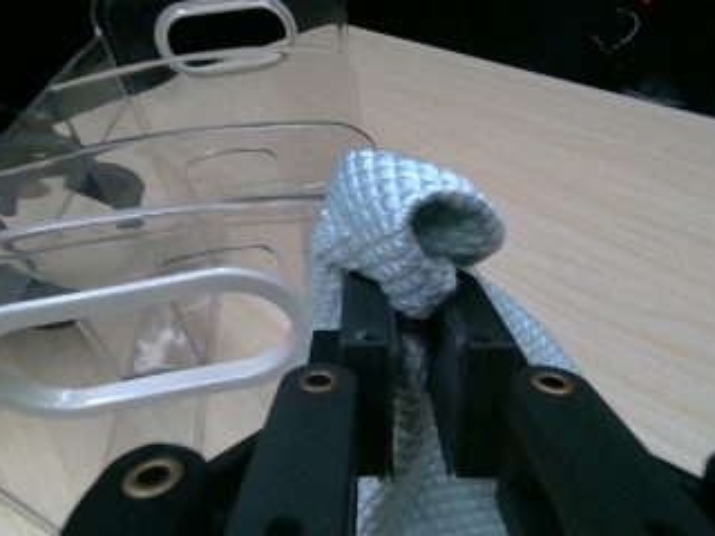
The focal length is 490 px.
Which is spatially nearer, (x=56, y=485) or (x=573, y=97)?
(x=56, y=485)

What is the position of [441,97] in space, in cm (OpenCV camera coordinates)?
(8.1, -16.6, 47.0)

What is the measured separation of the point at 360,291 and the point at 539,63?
1.687 m

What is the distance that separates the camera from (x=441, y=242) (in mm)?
94

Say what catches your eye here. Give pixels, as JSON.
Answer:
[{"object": "cloth", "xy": [410, 224]}]

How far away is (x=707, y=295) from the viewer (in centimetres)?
26.0

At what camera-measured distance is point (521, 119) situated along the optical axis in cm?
42.3

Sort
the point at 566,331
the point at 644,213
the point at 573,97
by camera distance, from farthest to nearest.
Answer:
the point at 573,97, the point at 644,213, the point at 566,331

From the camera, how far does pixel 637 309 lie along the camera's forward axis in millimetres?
257

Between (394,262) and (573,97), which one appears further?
(573,97)

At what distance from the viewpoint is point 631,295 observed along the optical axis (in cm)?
26.5

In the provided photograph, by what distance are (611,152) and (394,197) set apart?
350 millimetres

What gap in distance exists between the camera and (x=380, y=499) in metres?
0.092

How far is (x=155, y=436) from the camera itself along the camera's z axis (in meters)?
0.227

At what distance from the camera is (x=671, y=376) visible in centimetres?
22.6

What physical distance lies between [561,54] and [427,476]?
5.529ft

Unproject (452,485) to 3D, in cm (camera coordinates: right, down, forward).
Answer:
(1.8, 4.1, 9.1)

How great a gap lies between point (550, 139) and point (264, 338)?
0.927 ft
